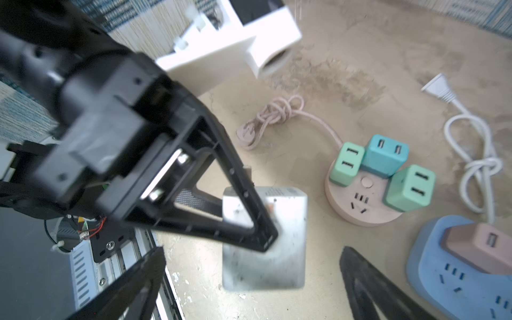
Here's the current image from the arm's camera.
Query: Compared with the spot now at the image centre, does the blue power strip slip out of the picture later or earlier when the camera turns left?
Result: earlier
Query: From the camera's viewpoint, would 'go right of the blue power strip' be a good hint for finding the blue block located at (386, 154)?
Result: no
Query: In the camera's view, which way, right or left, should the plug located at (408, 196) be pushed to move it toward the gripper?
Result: left
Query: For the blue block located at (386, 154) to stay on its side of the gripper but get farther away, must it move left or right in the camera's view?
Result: right
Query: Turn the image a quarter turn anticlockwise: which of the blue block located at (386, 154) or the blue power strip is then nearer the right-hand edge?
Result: the blue power strip
